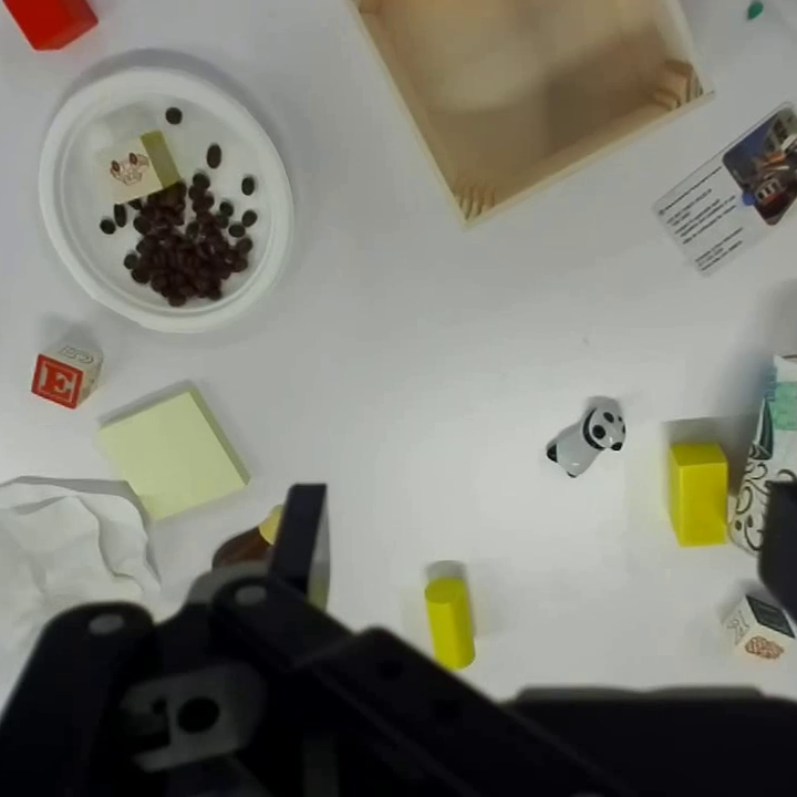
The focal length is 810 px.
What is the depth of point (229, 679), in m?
0.109
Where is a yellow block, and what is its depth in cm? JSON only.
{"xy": [697, 493], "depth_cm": 49.8}
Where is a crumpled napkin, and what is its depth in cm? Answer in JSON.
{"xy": [53, 547], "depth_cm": 60.3}
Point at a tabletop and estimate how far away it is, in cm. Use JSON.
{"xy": [392, 364], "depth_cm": 51.8}
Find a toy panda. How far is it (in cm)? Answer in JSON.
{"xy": [586, 442], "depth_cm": 52.4}
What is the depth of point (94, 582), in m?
0.613
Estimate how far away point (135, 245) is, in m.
0.498
